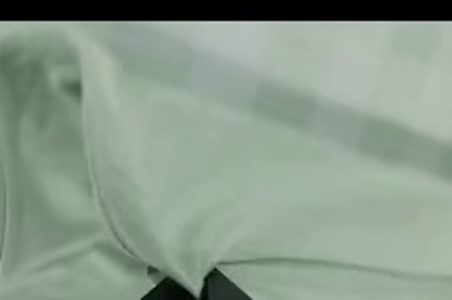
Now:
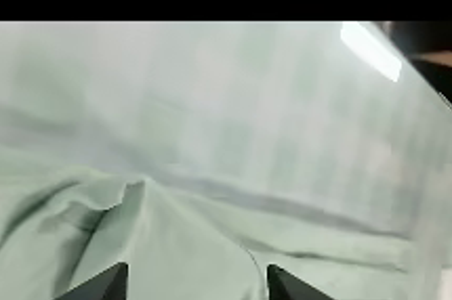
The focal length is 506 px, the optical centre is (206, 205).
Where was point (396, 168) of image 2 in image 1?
out of view
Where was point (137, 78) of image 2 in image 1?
[252, 48]
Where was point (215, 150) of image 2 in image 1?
[357, 134]
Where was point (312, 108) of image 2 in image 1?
out of view
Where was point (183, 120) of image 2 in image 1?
[314, 98]
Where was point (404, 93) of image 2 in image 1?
out of view
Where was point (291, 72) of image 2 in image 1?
out of view
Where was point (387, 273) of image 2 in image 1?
out of view
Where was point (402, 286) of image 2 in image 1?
out of view
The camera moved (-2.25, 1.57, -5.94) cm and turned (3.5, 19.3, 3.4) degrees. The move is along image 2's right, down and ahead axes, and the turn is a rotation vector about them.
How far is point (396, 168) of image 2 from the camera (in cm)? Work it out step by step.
Same point in image 1: out of view, so can't triangulate
Estimated depth ≈ 61.1 cm
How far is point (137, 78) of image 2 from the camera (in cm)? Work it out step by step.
Same point in image 1: (252, 48)
Lens distortion: small
Corrected for the turn = (252, 48) rotated by (-3.5, -19.3, -3.4) degrees = (71, 80)
Shift in x = 71 - 137 = -66 px
Pixels from centre = 71 - 206 = -135 px
Depth = (focal length * move right - pixels from centre * move ahead) / shift = (506 * (-2.25) - (-135) * (-5.94)) / (-66) = (-1138.5 - 801.9) / (-66) = -1940.4 / (-66) = 29.4 cm
